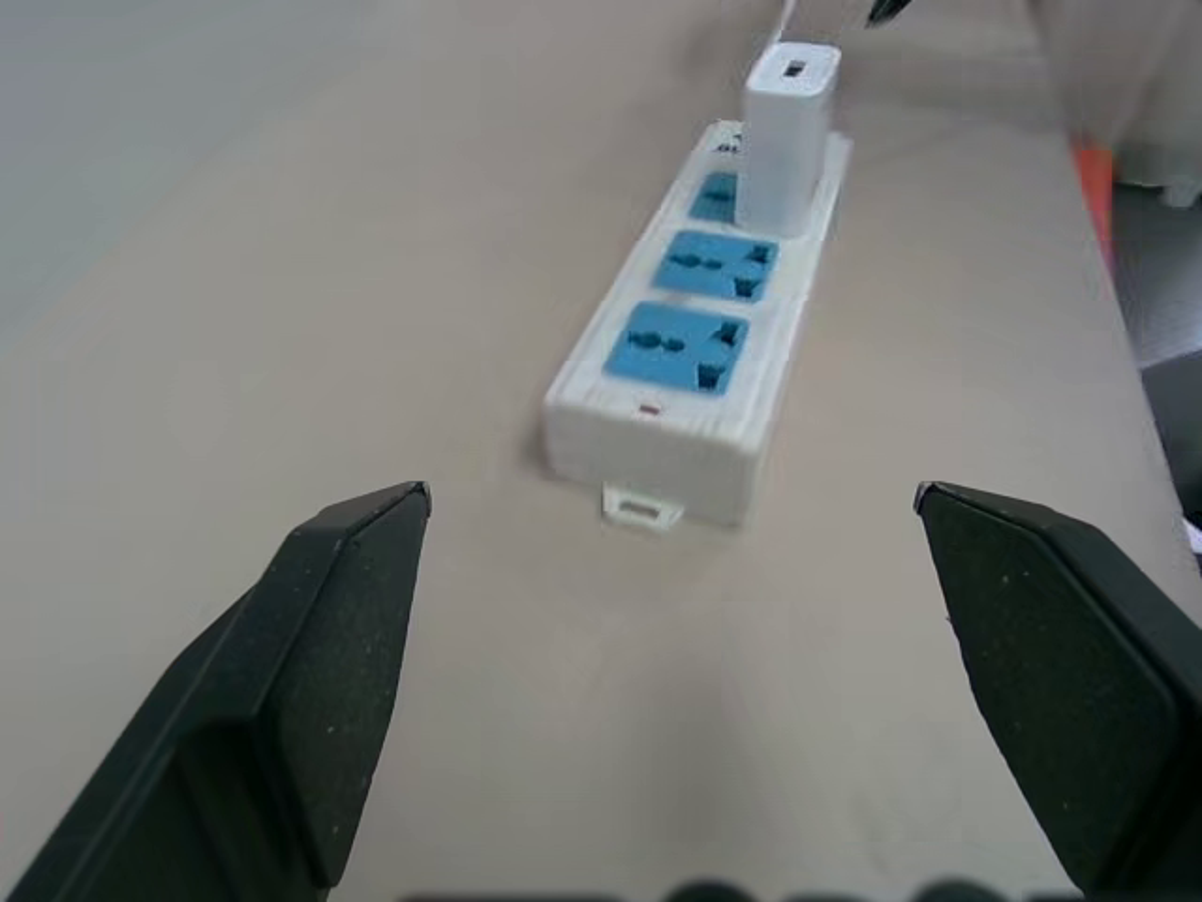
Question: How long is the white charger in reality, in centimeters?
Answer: 5.4 cm.

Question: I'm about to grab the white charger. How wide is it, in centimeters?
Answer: 2.4 cm.

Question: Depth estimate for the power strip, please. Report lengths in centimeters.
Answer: 19.3 cm.

